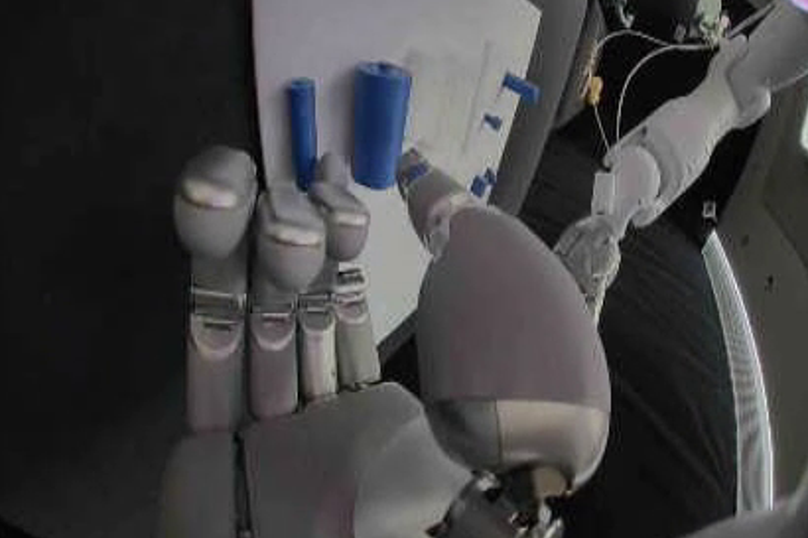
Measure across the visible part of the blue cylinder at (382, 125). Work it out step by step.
Real size: about 2.9 cm
Opposite edges: (354, 124), (403, 127)
Apparent size = sqrt((403 - 354)^2 + (127 - 124)^2) = 49 px
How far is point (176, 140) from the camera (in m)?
0.099
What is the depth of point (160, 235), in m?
0.110
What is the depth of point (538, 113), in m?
0.493
